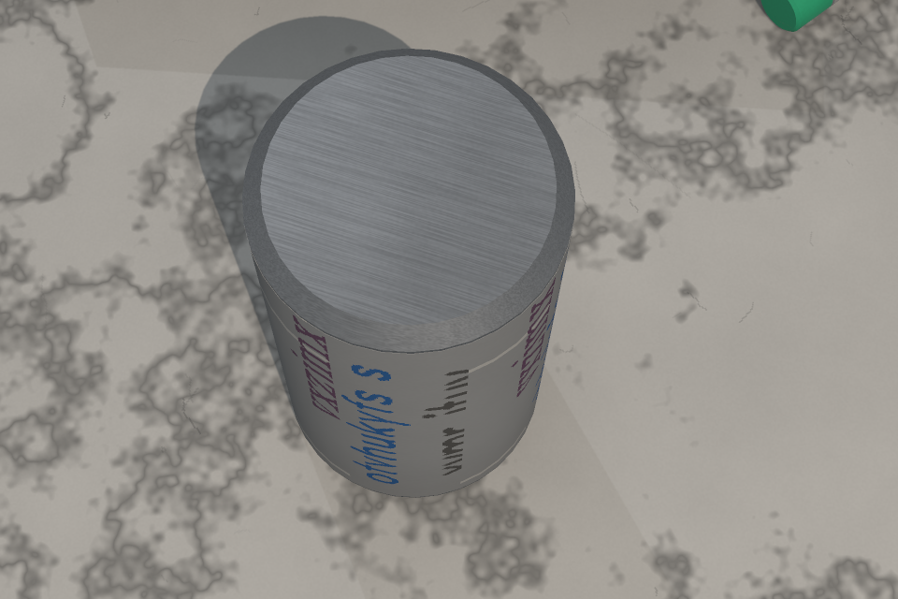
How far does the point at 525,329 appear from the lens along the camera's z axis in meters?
0.32

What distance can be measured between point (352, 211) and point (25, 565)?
0.515 feet

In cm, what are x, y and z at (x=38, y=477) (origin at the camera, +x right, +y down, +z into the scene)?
(-10.7, 4.6, 41.4)

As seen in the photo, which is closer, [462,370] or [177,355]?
[462,370]

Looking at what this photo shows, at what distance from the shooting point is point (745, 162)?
45.0 cm

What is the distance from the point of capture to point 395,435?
35.7 centimetres

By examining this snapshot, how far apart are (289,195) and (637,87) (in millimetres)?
175

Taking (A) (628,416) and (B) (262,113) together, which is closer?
(A) (628,416)

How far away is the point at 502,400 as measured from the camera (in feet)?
1.17

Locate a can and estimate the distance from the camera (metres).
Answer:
[411,263], 0.305 metres

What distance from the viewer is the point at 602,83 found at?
0.46 meters

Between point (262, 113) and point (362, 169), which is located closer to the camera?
point (362, 169)

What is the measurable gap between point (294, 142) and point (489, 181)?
3.9 cm

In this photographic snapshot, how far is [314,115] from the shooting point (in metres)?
0.32

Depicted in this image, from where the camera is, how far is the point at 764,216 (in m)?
0.44

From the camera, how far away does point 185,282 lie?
1.426ft

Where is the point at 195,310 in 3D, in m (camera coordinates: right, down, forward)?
(-0.069, 0.003, 0.432)

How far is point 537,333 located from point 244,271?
0.417 feet
